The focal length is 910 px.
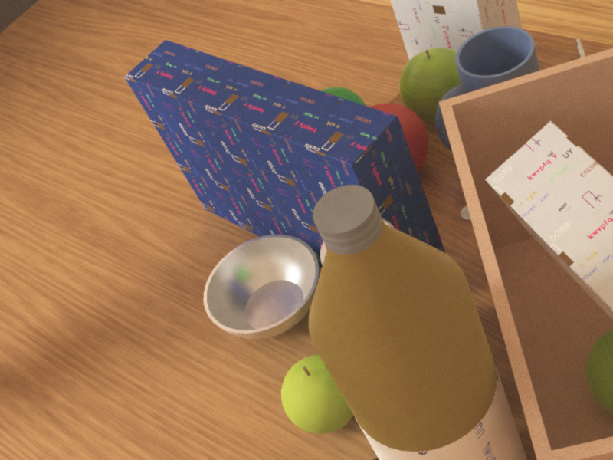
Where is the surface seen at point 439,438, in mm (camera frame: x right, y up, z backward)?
(73, -114, -496)

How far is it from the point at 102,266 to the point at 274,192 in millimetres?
254

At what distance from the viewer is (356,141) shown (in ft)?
2.137

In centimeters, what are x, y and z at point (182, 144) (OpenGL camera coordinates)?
(-11.4, 7.9, -84.0)

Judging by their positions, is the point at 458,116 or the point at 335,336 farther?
the point at 458,116

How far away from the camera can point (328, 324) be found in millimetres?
459

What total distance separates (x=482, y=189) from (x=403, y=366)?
0.308 m

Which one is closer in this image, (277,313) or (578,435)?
(578,435)

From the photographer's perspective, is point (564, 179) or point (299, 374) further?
point (299, 374)

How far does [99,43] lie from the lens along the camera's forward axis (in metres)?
1.239

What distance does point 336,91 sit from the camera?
2.918ft

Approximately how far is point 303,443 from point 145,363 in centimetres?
18.8

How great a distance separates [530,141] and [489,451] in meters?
0.204

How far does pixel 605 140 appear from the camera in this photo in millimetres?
696

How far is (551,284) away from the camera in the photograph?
0.734 metres

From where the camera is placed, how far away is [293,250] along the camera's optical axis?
2.697 ft

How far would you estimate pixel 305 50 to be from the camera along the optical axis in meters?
1.068
